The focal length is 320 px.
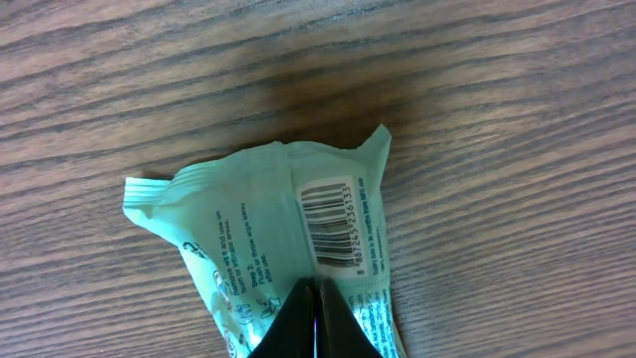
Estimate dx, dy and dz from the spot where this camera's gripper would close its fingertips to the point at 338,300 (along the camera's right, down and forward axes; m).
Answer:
(0.006, -0.006, -0.019)

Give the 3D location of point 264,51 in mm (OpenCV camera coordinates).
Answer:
(-15, -38, 96)

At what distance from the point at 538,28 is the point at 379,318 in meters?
0.103

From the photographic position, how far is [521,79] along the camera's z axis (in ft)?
0.321

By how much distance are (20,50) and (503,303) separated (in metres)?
0.188

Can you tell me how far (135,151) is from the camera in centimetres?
10.7

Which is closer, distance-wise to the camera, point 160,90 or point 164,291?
point 160,90

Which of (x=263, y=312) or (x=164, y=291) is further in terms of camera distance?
(x=164, y=291)

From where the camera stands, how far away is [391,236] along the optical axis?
0.116 metres

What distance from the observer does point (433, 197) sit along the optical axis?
0.111 meters

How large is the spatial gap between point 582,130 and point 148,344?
182mm

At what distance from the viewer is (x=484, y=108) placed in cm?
10.1

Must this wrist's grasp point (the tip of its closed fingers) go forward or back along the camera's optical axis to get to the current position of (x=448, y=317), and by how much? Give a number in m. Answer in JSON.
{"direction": "forward", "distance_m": 0.033}

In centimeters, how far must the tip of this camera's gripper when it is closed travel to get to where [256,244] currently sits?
2.3

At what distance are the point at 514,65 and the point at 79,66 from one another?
13.3 cm

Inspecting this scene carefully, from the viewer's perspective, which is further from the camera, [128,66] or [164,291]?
[164,291]

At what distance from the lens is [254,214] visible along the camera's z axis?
9.7 centimetres

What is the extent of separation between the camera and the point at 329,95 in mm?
100

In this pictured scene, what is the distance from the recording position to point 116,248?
11.9 cm

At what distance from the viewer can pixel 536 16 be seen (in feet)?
0.303

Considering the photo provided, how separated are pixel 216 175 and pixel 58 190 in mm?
61

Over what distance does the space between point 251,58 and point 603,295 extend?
156mm

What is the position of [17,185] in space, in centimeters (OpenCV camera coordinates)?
(-10.4, 0.3, 11.1)

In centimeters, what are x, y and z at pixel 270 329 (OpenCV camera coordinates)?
(-0.9, 3.0, 6.4)

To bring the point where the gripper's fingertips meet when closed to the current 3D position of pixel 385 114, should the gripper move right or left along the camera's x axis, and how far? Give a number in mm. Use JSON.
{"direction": "right", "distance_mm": 22}
